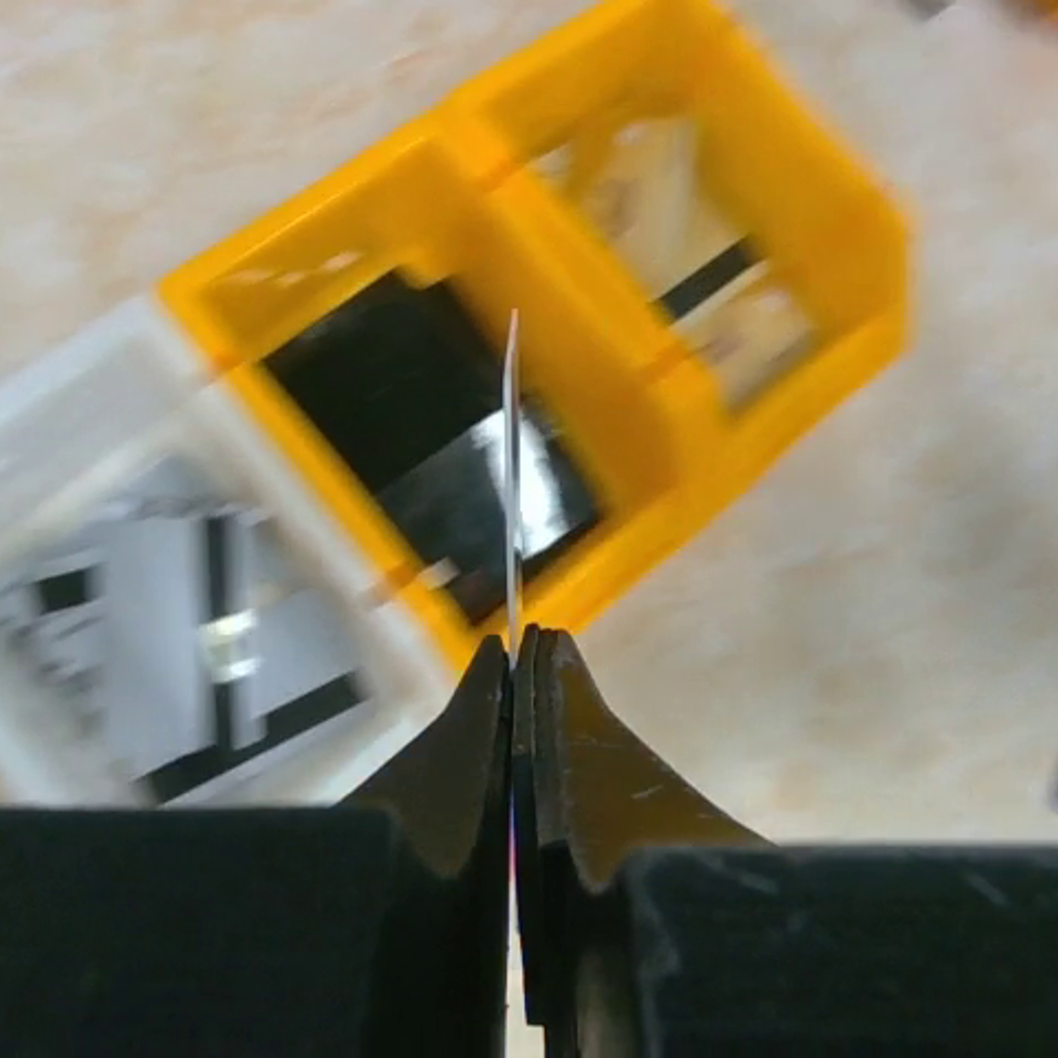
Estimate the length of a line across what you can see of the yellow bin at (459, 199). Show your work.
Physical size ~ 18.0 cm
Edges: (425, 115), (720, 508)
Size in the image = sqrt((720 - 425)**2 + (508 - 115)**2) = 491 px
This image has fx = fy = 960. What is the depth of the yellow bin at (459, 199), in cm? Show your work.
Distance from the camera = focal length * physical size / size in the image = 960 * 18.0 / 491 = 35.2 cm
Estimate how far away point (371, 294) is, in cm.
39.3
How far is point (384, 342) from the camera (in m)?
0.389
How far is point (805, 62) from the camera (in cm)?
46.6
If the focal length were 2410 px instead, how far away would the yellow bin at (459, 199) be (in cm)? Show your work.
Distance from the camera = focal length * physical size / size in the image = 2410 * 18.0 / 491 = 88.4 cm
